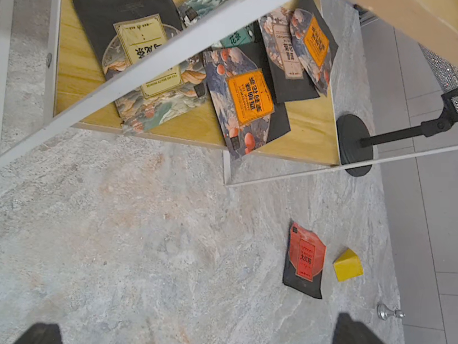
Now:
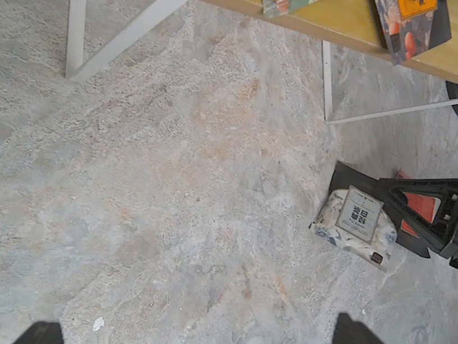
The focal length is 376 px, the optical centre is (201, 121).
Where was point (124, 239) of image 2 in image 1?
[34, 304]
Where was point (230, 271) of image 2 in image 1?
[135, 326]
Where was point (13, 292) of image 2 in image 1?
out of view
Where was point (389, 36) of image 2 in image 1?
[230, 138]
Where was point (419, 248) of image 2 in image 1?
[312, 291]
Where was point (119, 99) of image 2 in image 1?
[31, 180]
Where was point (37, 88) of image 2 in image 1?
out of view
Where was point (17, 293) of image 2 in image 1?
out of view
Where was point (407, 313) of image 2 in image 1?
out of view
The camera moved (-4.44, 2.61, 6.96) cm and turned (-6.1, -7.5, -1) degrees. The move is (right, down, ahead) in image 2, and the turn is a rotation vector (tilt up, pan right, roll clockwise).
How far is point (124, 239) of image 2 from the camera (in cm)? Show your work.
Match in image 1: (34, 304)
Lens distortion: small, but non-square pixels can throw off triangulation
Depth by eye ≈ 28.1 cm
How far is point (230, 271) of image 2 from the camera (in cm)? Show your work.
Match in image 1: (135, 326)
Lens distortion: small, but non-square pixels can throw off triangulation
Depth by eye ≈ 32.6 cm
